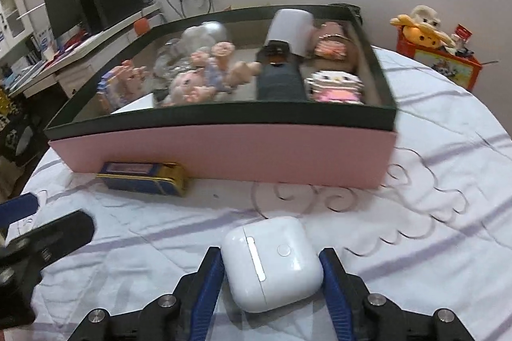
To grasp the white earbud case, what opening width is needed?
My estimate is 4.0cm.
How long would a straight line from the white earbud case at (275, 266) to the red toy box at (443, 62) be?
The distance is about 95.4cm.
whats closer to the camera the red toy box or the white earbud case
Pretty sure it's the white earbud case.
